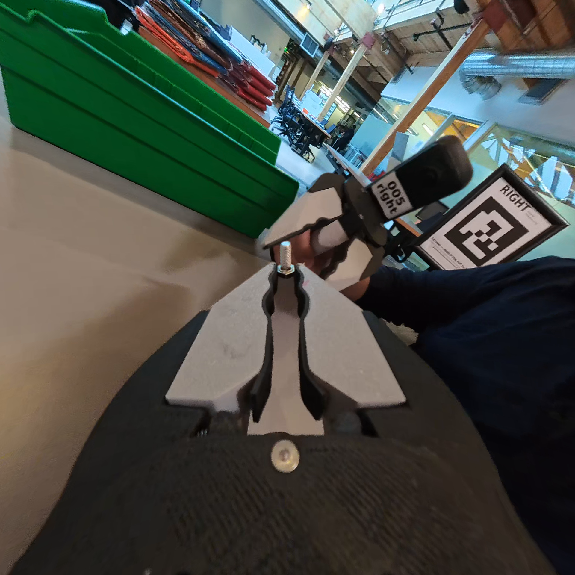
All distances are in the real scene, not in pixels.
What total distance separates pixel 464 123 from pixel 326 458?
20.299 ft

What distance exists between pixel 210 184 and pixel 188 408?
0.913ft

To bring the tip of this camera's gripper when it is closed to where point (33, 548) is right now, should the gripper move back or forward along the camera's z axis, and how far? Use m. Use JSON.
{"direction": "back", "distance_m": 0.111}

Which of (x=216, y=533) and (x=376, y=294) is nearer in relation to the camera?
(x=216, y=533)

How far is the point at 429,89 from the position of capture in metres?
3.45

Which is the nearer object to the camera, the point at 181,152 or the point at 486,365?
the point at 181,152

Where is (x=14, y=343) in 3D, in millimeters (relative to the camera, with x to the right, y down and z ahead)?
(-145, 30, 128)

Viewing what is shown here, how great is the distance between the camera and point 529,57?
284.4 centimetres

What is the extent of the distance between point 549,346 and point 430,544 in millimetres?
363

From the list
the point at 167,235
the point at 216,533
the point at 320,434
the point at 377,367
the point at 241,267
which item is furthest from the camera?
the point at 241,267

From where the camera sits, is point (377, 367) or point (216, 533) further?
point (377, 367)

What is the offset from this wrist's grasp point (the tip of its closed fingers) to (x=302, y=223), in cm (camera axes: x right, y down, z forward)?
(1.1, -2.9, 1.4)

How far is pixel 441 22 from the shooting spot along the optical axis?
151.34 inches

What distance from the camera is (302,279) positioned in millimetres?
116

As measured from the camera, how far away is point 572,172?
11.219 feet

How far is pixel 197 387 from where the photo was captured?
0.221ft

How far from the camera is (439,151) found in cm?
18.7

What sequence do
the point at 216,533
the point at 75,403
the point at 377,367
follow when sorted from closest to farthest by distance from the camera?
the point at 216,533, the point at 377,367, the point at 75,403

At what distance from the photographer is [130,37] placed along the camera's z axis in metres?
0.33

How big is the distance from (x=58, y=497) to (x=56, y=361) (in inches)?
2.55

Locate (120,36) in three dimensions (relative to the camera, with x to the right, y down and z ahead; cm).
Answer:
(-22.7, -33.9, 32.7)

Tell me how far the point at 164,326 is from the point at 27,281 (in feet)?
0.27

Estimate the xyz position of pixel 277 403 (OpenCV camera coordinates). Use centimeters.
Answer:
(-0.8, 9.3, 19.3)

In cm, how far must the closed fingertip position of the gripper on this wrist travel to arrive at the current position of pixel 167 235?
16.4

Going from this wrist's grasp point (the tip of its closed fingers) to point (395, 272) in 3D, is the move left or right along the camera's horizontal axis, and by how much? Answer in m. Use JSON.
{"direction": "right", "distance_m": 0.209}

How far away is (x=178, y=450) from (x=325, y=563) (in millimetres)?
33

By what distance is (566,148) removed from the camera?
3057 mm
